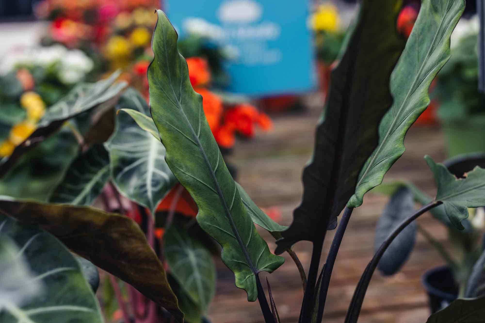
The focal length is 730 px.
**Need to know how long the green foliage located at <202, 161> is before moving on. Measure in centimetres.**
33

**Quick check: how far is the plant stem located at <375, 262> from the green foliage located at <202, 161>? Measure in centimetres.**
24

